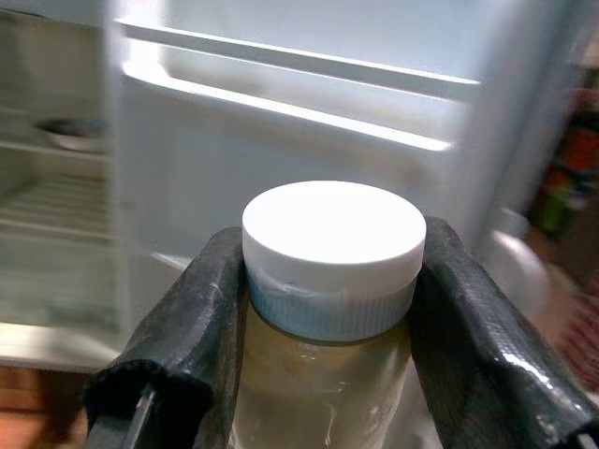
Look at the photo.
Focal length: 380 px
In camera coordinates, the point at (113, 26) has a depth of 370 millimeters.
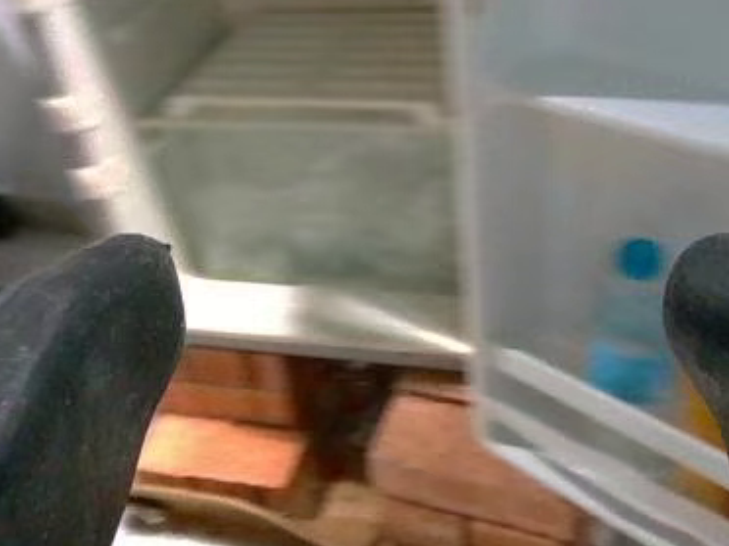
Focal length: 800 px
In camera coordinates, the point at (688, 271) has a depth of 95 millimeters.
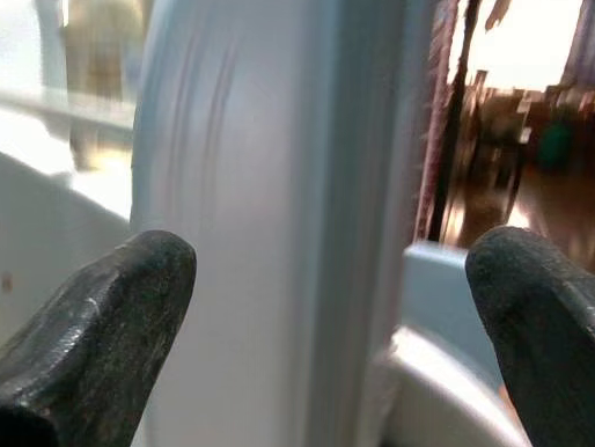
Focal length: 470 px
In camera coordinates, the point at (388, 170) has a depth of 197 millimeters.
